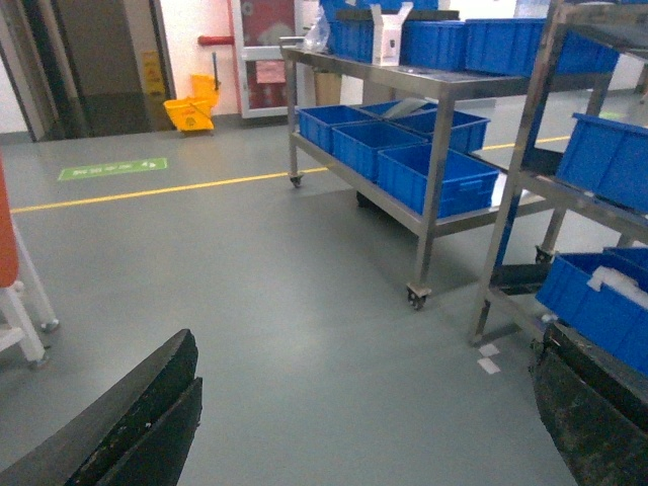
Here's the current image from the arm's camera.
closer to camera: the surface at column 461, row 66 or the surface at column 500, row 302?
surface at column 500, row 302
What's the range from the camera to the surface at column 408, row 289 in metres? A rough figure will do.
1.7
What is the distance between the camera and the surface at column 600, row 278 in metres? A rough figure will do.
1.1
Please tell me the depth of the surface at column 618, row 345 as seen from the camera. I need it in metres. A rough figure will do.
1.1
